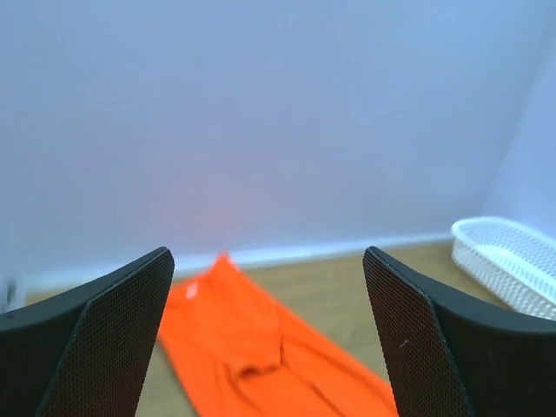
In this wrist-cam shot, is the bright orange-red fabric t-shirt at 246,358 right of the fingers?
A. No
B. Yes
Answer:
A
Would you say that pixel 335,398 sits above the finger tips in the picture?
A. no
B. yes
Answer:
A
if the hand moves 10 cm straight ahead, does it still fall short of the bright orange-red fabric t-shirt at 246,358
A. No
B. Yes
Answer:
A
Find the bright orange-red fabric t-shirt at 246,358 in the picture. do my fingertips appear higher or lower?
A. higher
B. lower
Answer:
A
